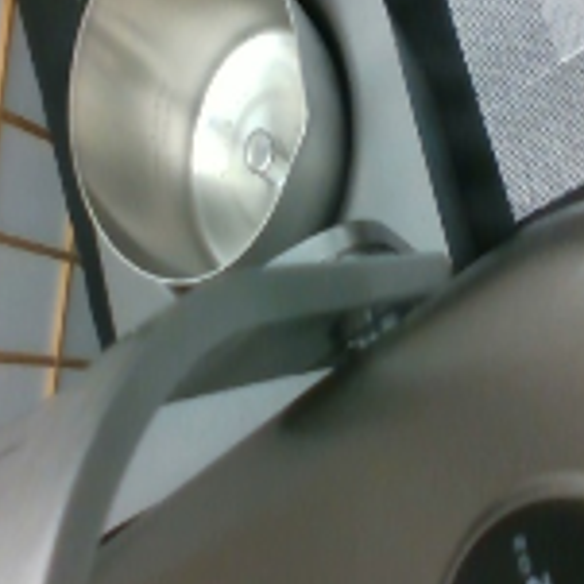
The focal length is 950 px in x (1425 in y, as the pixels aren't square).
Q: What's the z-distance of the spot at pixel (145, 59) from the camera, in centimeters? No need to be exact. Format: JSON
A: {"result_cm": 38}
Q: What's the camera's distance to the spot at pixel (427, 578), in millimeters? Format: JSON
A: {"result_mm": 141}
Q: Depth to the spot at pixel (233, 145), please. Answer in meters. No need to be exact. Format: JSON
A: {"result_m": 0.42}
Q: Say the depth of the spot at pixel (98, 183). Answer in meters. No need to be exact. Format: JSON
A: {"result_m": 0.36}
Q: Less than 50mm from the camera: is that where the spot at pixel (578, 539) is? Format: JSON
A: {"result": false}
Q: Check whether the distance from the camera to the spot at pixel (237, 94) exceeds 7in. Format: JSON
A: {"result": true}
